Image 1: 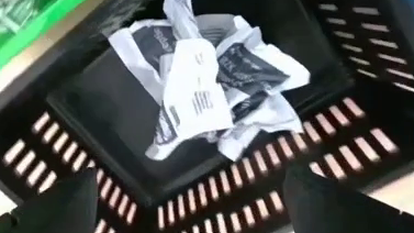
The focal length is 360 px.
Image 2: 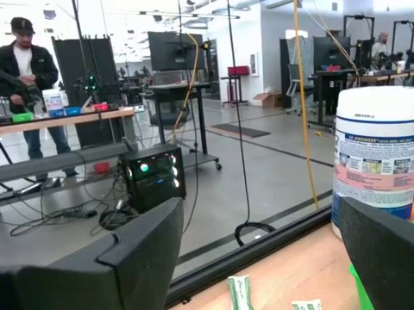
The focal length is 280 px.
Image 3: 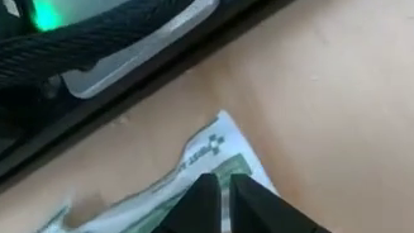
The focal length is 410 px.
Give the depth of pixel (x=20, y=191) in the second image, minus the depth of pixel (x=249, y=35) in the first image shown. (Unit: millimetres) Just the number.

2236

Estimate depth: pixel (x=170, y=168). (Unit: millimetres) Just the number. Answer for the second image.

2043

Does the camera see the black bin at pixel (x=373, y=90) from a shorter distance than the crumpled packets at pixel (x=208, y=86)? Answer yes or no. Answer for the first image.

No.

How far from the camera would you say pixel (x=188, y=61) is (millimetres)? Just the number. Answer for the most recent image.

131

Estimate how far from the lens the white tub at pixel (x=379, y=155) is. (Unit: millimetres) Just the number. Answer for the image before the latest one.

297

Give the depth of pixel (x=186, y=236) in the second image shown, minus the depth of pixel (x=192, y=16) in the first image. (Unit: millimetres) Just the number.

1539

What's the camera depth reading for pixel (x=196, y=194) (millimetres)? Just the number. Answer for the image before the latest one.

2211

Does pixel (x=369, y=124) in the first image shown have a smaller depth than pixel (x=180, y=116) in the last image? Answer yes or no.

No.

